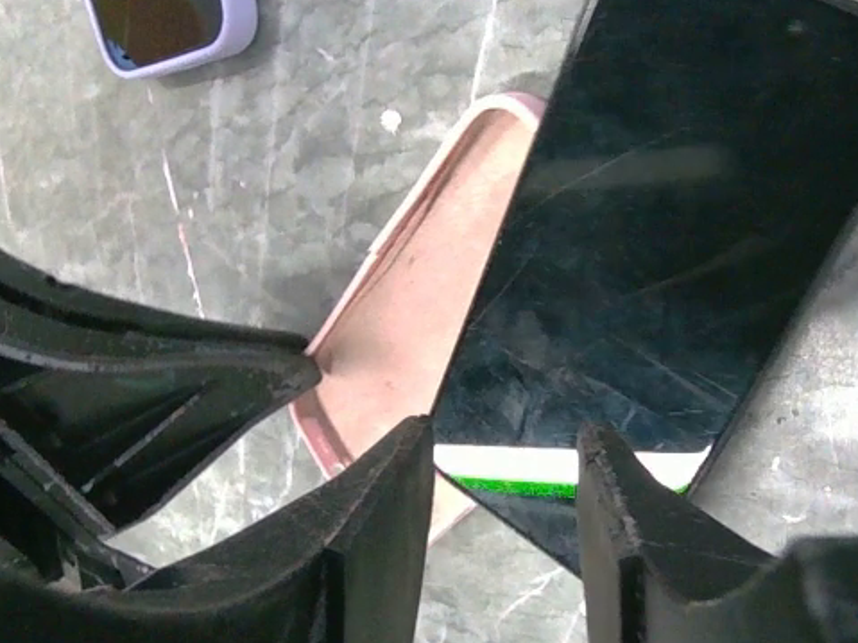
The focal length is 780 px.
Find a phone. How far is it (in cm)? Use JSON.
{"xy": [742, 86], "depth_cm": 15.9}
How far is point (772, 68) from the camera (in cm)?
15.5
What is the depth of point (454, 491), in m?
0.259
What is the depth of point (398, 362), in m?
0.252
